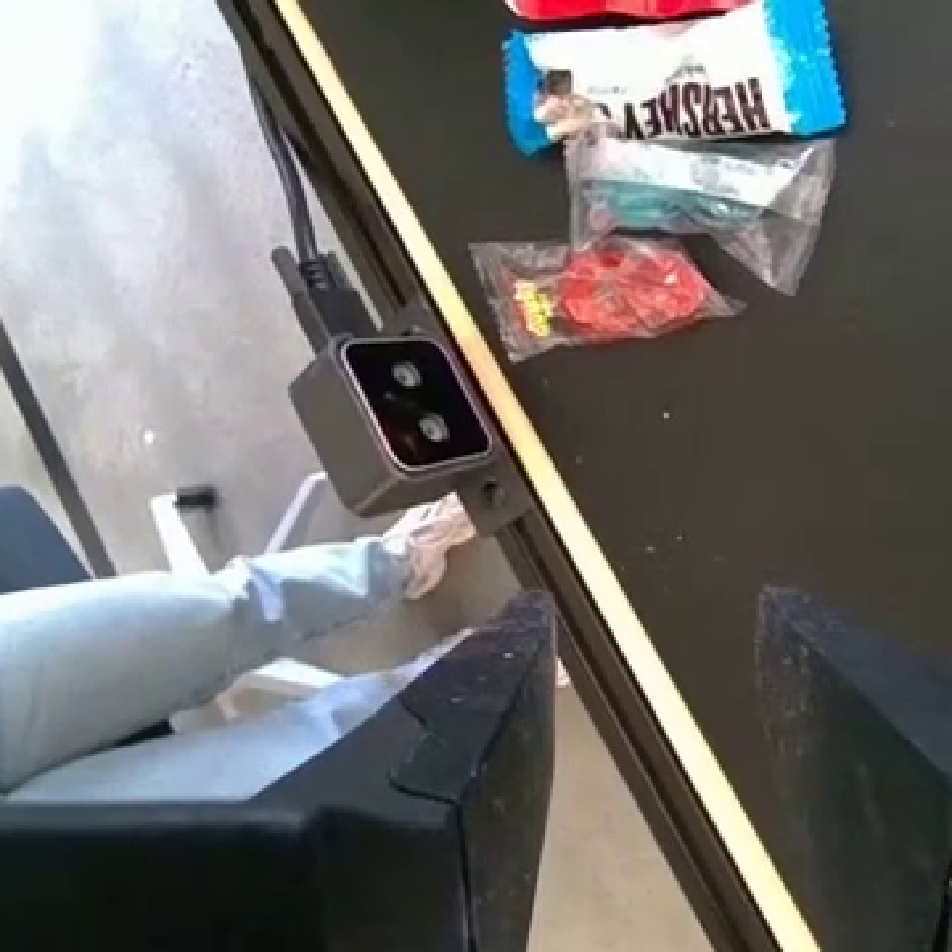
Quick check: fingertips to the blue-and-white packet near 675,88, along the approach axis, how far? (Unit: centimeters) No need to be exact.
14 cm
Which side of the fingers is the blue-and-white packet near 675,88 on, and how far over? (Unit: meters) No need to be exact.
0.01 m to the right
